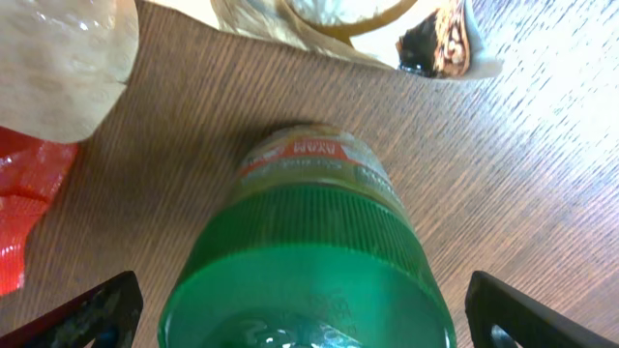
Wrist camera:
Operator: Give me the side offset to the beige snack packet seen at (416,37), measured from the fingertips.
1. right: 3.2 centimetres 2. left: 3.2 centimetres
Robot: 1. right: 3.2 centimetres
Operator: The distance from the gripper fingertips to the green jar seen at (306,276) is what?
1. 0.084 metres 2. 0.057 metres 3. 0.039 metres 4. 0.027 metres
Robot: 3. 0.039 metres
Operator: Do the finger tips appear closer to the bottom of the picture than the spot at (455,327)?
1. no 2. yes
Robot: 1. no
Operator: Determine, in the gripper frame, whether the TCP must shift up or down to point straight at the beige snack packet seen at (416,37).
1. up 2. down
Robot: 1. up
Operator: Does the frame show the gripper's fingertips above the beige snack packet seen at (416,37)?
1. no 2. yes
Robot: 1. no
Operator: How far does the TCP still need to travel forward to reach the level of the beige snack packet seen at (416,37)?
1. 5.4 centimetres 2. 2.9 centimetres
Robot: 2. 2.9 centimetres
